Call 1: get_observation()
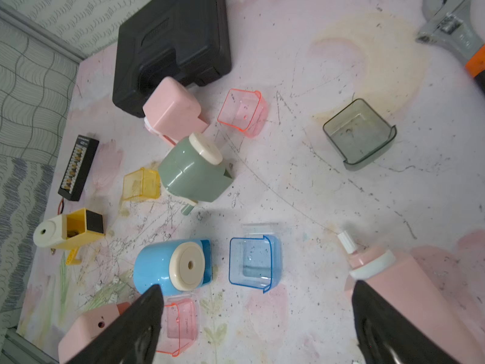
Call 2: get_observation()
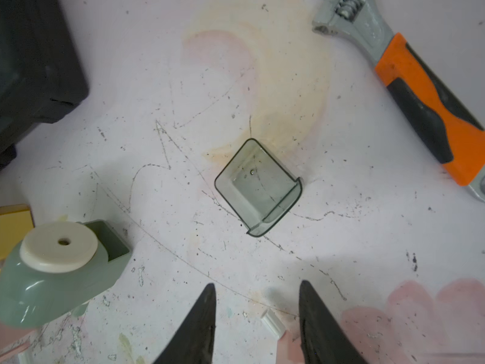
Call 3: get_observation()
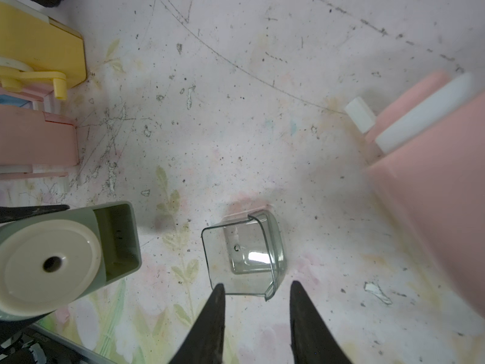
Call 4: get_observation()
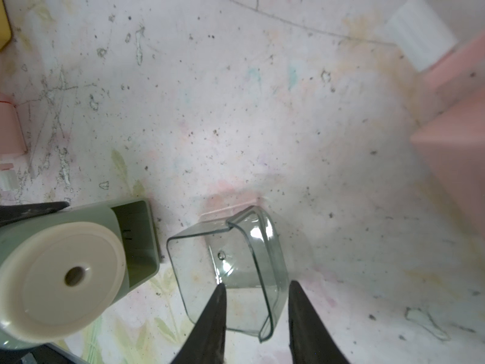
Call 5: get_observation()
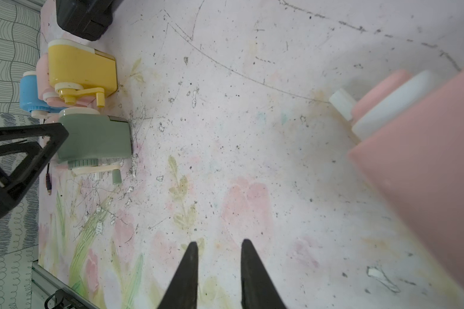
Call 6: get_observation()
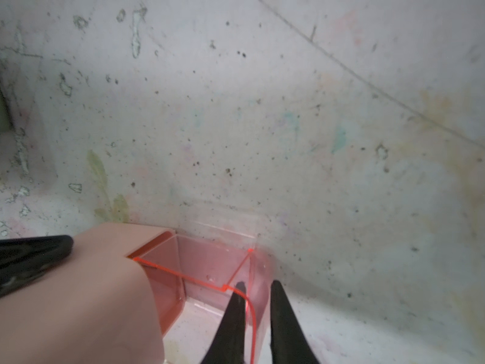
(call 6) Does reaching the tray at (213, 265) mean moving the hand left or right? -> left
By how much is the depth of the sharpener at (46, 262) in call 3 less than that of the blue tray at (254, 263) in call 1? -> 14.2 centimetres
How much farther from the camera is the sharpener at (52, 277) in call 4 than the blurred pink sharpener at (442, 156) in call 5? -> 3.3 centimetres
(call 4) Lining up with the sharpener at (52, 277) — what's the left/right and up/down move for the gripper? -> 10.0 centimetres to the left / 0.2 centimetres up
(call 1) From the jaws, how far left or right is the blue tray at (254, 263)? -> 0.2 centimetres to the left
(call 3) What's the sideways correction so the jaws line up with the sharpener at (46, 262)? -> 12.5 centimetres to the left
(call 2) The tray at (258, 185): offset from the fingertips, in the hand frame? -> 0.2 centimetres to the right / 0.0 centimetres up / 9.9 centimetres forward
